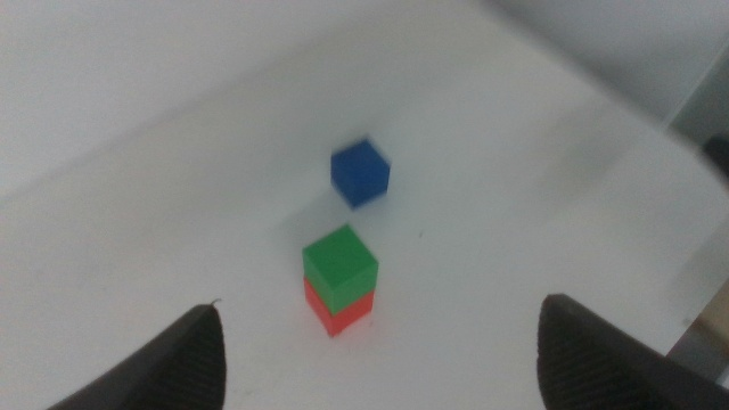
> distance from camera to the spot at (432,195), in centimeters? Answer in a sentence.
The z-distance from the camera to the spot at (432,195) is 61.3 centimeters.
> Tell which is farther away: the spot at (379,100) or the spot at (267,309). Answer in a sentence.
Of the spot at (379,100) and the spot at (267,309), the more distant from the viewpoint is the spot at (379,100).
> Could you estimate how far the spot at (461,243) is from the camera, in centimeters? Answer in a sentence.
In camera coordinates, the spot at (461,243) has a depth of 57.6 centimeters.
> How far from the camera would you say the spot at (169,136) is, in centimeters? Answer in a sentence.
By my estimate, the spot at (169,136) is 66.9 centimeters from the camera.
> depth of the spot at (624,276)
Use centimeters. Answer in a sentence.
From the lens, the spot at (624,276) is about 55.3 centimeters away.
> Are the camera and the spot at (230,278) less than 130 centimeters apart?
Yes
